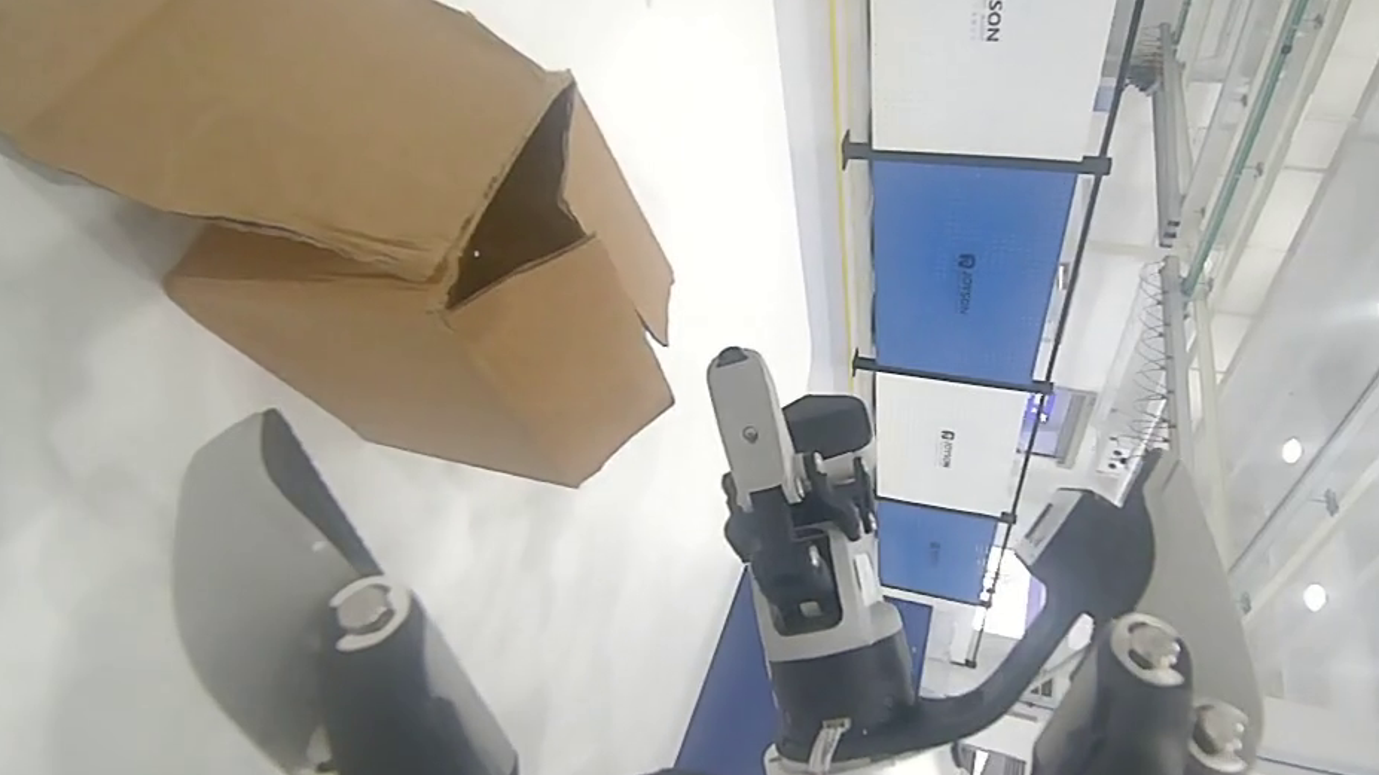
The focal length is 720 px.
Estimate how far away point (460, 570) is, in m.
0.288
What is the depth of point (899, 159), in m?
3.308
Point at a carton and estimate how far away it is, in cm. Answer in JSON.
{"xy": [298, 84], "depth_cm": 14.7}
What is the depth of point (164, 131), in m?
0.135
